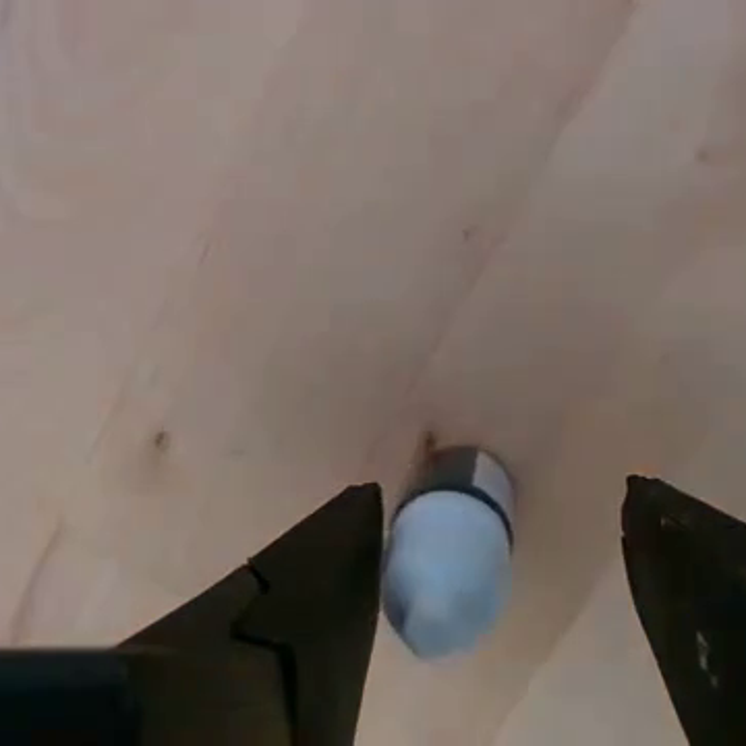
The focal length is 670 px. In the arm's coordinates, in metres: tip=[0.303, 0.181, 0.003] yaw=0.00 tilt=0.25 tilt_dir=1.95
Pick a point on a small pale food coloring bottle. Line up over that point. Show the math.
Small pale food coloring bottle: at (446, 558)
Going straight down, the gripper lands at: (496, 496)
Error right in the image ≈ -0.006 m
Error up in the image ≈ -0.002 m
Image right, in the arm's axes = (cos(yaw), sin(yaw)) = (cos(0.00), sin(0.00)) = (1.000, 0.000)
Image up, in the arm's axes = (-sin(yaw), cos(yaw)) = (0.000, 1.000)
Move = error right * image right + error up * image up = -0.006 * (1.000, 0.000) + (-0.002) * (0.000, 1.000) = (-0.006, -0.002) m
New position = tip + move = (0.303, 0.181) + (-0.006, -0.002) = (0.297, 0.179) m
Distance to move = sqrt((-0.006)^2 + (-0.002)^2) = 0.006 m
Lined up to begin with (within 0.02 m)? 0.006 < 0.02, so yes
